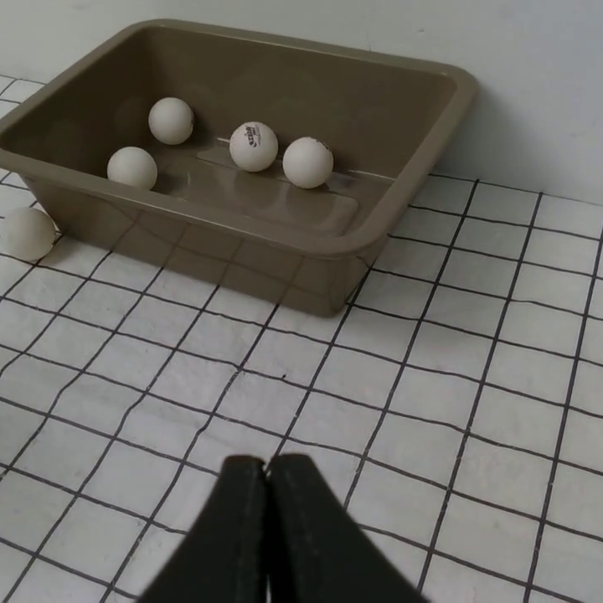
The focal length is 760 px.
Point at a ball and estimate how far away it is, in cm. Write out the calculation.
Position in the image: (252, 145)
Endpoints: (253, 121), (253, 171)
Apparent span = 171 - 121 = 50 px
True span ≈ 4.0 cm
Distance = focal length * true span / apparent span = 760 * 4.0 / 50 = 60.8 cm
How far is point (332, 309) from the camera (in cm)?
51.3
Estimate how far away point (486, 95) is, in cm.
56.9
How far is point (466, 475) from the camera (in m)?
0.425
